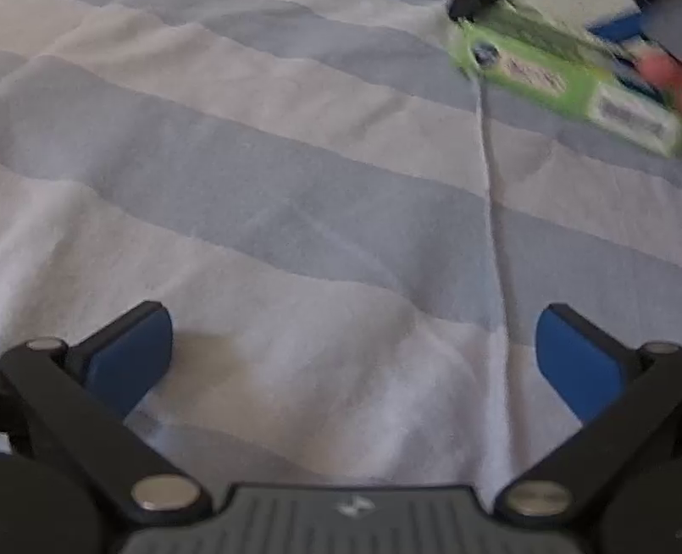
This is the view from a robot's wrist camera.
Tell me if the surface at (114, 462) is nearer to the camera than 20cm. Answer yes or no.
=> yes
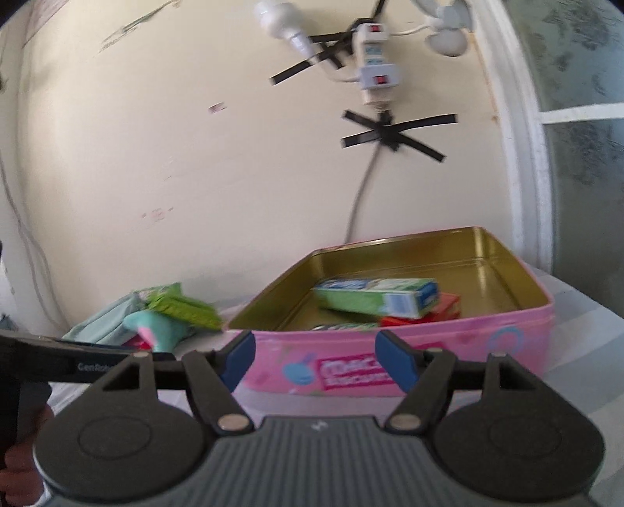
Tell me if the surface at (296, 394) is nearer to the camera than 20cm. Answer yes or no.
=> no
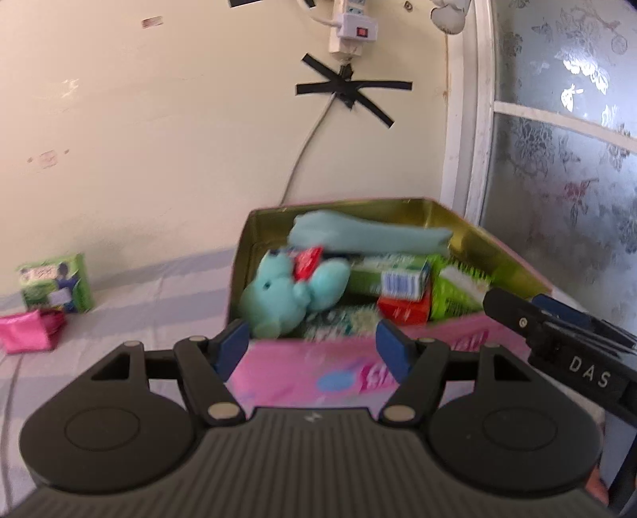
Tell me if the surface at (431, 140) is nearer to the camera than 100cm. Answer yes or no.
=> yes
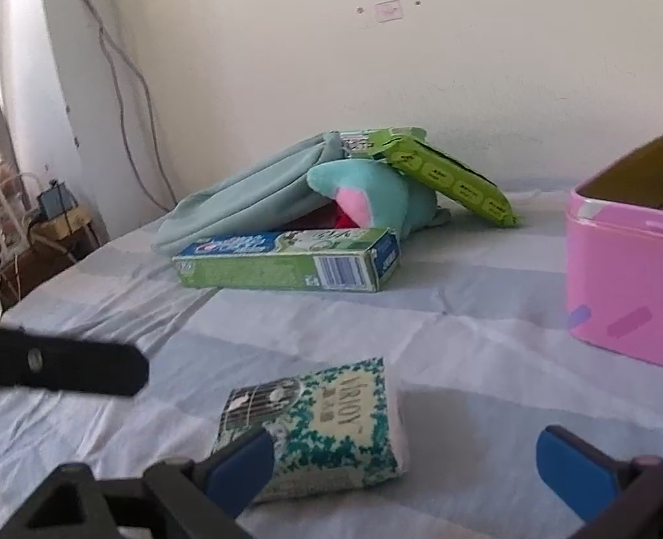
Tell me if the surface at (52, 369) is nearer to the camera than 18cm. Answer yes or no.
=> yes
